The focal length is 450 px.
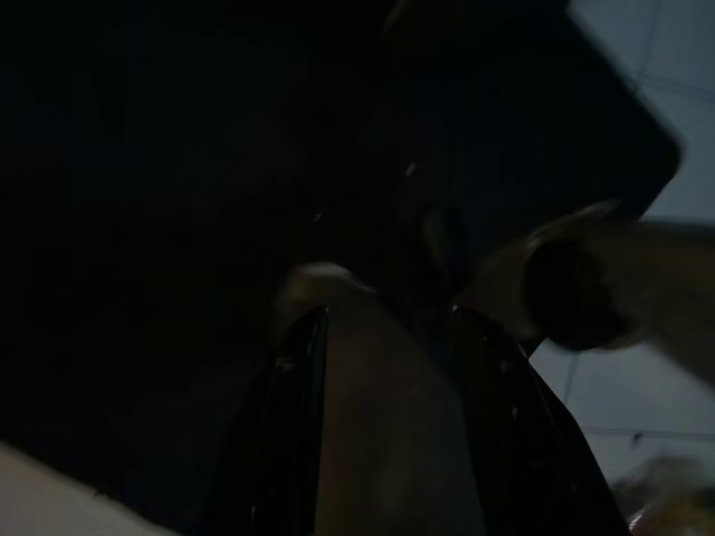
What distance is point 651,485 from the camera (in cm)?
82.4

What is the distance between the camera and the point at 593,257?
0.300 meters

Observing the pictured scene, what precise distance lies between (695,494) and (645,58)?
31.34 inches

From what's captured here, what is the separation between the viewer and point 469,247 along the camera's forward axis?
642mm

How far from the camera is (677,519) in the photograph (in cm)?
83.1

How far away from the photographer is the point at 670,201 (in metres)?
0.751

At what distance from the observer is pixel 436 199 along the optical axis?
2.042ft

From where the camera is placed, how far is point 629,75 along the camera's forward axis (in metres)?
0.706

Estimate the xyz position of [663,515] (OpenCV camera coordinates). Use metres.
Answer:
(0.573, 0.463, 0.830)

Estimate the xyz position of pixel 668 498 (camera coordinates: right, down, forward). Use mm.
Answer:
(585, 433, 832)

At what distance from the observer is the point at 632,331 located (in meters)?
0.283

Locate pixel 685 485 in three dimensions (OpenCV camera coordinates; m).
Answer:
(0.620, 0.410, 0.837)

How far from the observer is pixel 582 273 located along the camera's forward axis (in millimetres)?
309
